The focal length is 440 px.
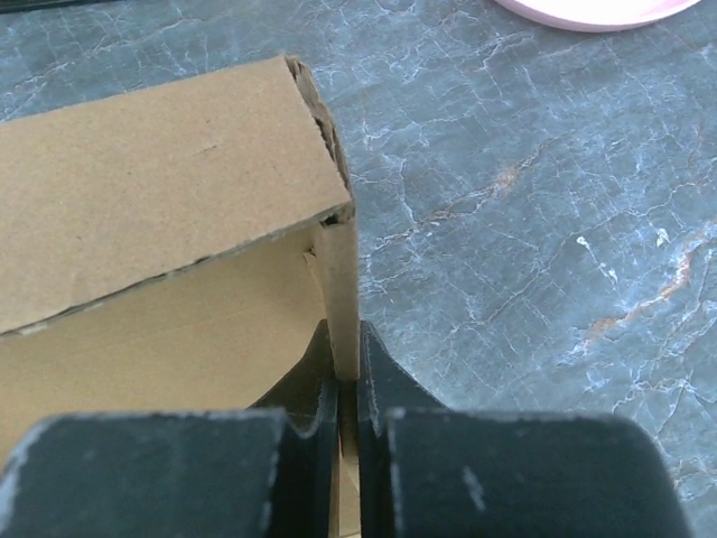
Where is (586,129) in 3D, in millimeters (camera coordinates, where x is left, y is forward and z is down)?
(-139, 262, -85)

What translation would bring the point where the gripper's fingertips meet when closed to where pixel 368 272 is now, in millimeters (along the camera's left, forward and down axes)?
(-8, 95, -19)

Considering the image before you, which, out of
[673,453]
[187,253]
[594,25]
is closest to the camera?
[187,253]

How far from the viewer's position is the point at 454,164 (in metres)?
0.256

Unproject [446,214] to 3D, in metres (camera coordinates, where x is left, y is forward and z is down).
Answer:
(-0.052, 0.251, -0.032)

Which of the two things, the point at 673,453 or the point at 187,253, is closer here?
the point at 187,253

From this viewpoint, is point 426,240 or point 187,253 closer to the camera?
point 187,253

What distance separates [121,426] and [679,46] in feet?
1.184

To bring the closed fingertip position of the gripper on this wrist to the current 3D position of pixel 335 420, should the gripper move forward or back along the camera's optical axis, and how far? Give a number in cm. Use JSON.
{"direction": "back", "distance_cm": 7.8}

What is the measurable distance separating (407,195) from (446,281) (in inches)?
2.14

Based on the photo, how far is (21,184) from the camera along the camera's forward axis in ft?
0.257

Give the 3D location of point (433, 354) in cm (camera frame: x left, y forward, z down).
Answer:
(-4.2, 23.8, 4.6)

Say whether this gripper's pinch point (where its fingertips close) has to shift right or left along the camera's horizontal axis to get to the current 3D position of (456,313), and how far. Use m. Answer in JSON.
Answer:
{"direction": "right", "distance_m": 0.057}

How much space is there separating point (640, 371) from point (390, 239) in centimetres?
15.6

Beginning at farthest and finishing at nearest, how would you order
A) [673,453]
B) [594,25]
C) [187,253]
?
[594,25], [673,453], [187,253]

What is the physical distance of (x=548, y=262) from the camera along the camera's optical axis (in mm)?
248

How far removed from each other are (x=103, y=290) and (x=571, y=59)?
0.297m

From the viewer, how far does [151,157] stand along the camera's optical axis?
0.081 metres

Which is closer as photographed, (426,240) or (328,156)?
(328,156)

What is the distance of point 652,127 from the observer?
264 mm

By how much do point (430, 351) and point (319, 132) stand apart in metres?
0.176

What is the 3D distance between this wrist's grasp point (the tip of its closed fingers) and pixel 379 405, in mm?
69

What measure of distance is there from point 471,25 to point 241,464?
11.96 inches

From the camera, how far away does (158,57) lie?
0.862ft

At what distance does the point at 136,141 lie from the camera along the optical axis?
8.2 centimetres

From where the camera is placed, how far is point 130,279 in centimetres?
7.2

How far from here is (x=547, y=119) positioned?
0.263 metres
